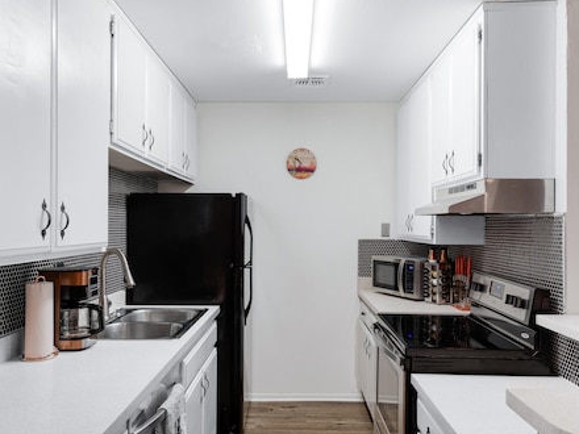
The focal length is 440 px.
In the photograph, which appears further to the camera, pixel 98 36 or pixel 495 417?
pixel 98 36

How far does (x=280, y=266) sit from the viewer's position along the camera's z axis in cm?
358

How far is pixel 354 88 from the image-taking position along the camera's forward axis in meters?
3.24

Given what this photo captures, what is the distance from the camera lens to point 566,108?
1.86 metres

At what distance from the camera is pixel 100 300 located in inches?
77.5

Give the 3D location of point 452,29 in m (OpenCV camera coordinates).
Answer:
(0.82, -0.94, 2.27)

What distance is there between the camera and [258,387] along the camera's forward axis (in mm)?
3544

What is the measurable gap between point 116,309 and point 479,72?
2.37 meters

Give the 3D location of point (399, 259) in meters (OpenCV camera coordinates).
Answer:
(0.80, 0.31, 3.23)

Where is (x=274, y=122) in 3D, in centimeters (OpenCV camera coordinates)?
(-13, -76, 361)

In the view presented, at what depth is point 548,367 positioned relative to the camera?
1.85m

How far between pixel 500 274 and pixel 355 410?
161cm

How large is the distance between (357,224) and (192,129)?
1.50 meters

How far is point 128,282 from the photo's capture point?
71.4 inches

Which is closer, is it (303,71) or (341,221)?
(303,71)

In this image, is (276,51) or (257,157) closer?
(276,51)

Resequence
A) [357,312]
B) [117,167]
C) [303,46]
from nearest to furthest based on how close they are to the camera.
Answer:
[303,46] → [117,167] → [357,312]

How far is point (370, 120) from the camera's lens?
3.63 metres

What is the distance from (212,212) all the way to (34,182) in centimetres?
156

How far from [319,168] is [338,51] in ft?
3.96

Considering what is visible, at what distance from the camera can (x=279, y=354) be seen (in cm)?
356

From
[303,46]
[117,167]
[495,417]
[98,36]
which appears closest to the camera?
[495,417]

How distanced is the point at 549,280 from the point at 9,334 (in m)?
2.29
